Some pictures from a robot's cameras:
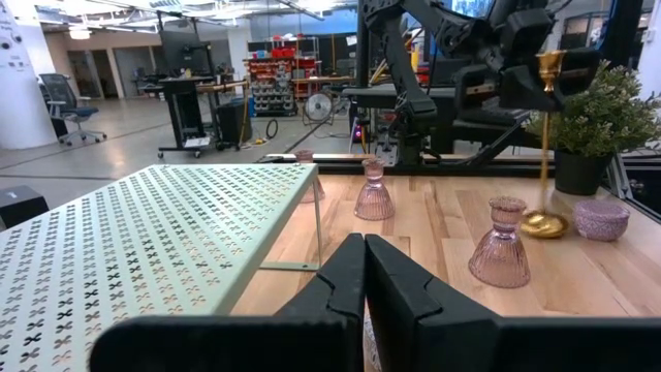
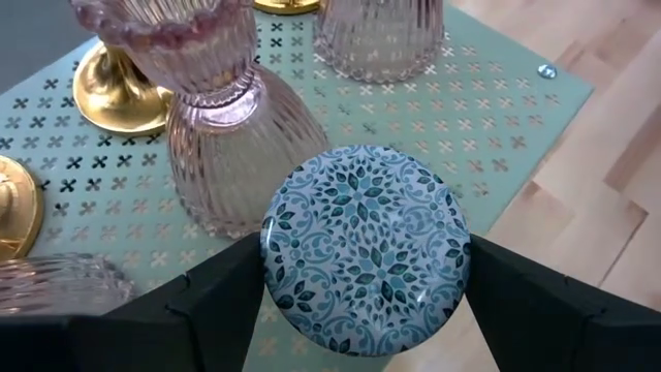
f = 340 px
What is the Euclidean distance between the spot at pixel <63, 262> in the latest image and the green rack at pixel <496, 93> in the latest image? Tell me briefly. 0.21 m
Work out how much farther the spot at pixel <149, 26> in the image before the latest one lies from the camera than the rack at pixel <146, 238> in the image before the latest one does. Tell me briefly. Approximately 4.06 m.
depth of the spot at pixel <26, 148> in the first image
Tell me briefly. 3.79 m, roughly.
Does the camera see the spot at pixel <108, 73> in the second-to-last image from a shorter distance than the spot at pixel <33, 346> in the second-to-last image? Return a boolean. False
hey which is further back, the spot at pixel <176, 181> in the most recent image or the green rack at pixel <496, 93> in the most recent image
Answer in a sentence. The green rack at pixel <496, 93> in the most recent image sits farther back.
